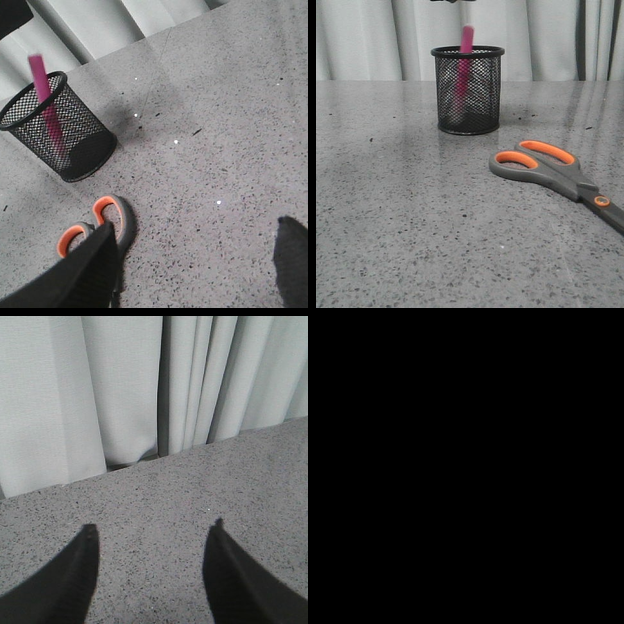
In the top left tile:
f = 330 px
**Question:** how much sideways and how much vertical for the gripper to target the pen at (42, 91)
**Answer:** 159mm to the left, 11mm up.

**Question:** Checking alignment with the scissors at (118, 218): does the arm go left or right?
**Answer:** Left.

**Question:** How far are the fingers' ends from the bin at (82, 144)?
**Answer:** 290mm.

